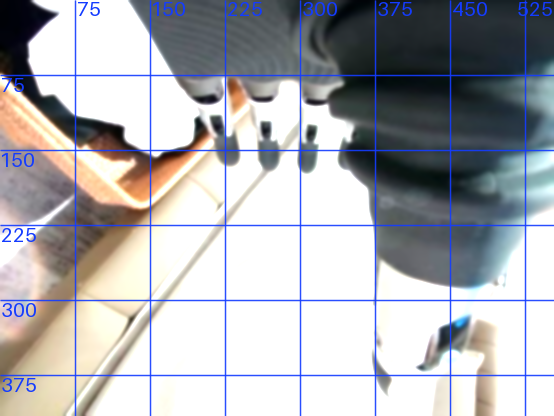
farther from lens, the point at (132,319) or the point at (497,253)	The point at (132,319)
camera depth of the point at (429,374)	75 mm
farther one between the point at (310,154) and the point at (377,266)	The point at (310,154)
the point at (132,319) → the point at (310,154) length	350 mm
